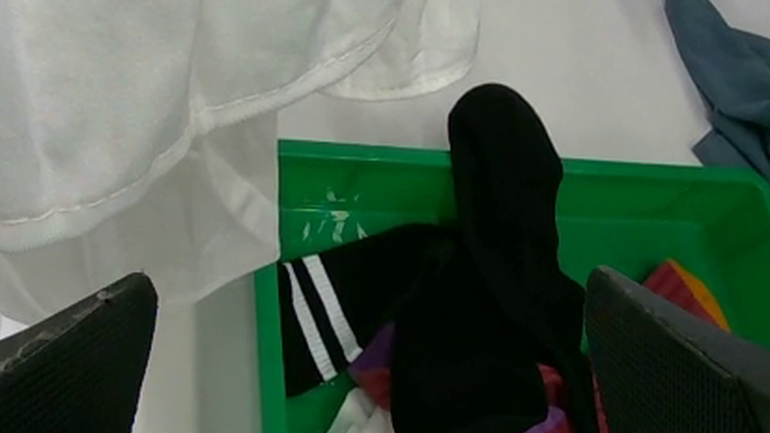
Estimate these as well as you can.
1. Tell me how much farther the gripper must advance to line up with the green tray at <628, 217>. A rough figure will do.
25 centimeters
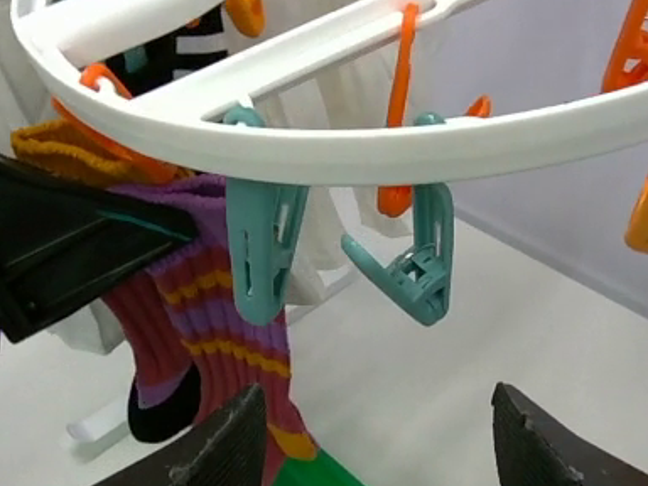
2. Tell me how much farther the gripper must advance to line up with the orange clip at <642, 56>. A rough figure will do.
15 centimeters
